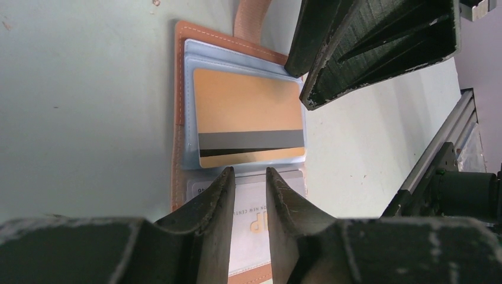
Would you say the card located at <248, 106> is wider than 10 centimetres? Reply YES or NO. NO
